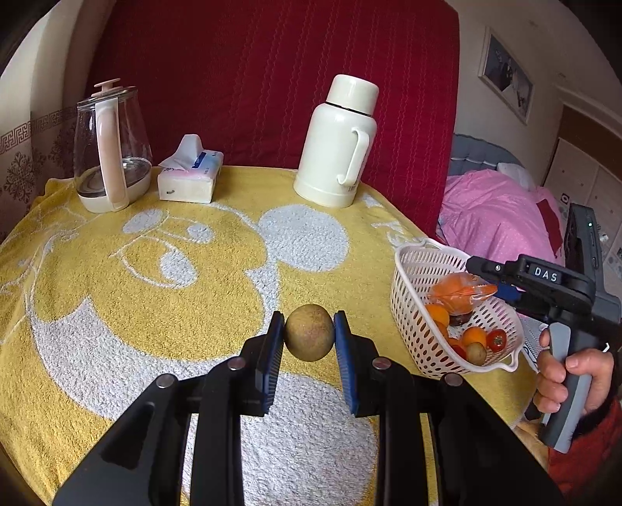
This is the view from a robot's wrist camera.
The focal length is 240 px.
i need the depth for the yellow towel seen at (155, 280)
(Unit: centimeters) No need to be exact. The camera is 22 cm from the yellow towel seen at (155, 280).
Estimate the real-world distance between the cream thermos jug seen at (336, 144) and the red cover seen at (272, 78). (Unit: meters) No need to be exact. roughly 0.60 m
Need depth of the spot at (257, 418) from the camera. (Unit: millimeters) It's 148 mm away.
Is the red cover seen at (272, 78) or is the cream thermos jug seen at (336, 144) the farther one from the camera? It would be the red cover.
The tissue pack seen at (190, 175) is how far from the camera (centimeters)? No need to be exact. That's 32 cm.
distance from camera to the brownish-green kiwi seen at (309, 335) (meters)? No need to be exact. The brownish-green kiwi seen at (309, 335) sits about 0.11 m away.
